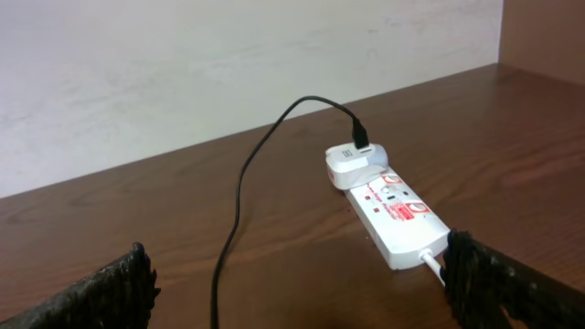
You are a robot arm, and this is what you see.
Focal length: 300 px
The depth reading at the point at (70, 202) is 522 mm.
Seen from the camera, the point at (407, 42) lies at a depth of 596 mm.
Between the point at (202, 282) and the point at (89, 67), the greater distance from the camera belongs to the point at (89, 67).
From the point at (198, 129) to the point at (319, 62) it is 276 mm.
